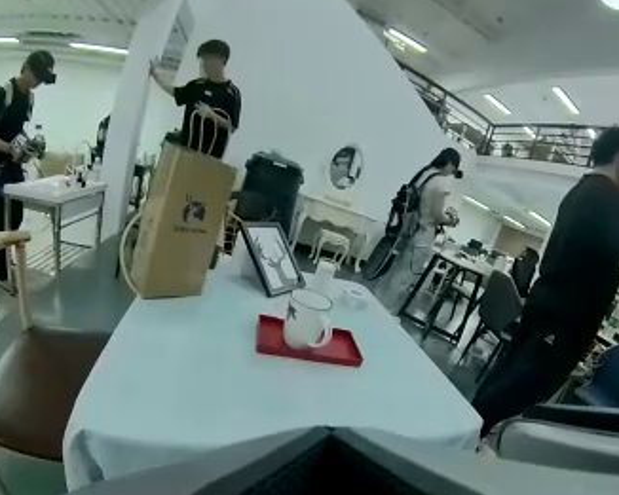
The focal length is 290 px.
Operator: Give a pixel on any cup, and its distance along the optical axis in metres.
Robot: (308, 323), 0.46 m
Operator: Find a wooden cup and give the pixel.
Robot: not in the image
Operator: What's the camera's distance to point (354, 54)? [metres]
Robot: 3.21 m
